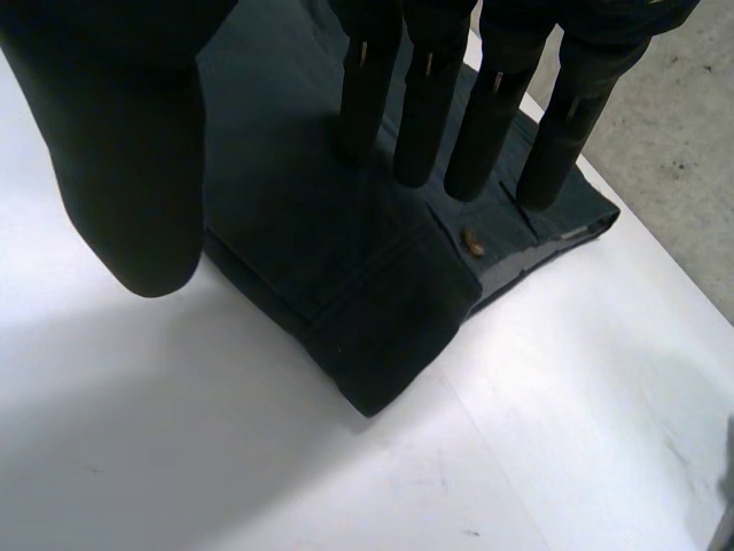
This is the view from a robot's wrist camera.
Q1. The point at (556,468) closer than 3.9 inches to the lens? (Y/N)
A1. N

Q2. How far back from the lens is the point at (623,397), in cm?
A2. 28.5 centimeters from the camera.

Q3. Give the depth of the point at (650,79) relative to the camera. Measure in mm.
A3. I'd estimate 589 millimeters.

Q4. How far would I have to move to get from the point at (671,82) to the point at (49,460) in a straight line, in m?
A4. Roughly 0.723 meters.

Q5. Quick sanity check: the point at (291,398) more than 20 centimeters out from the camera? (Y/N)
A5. N

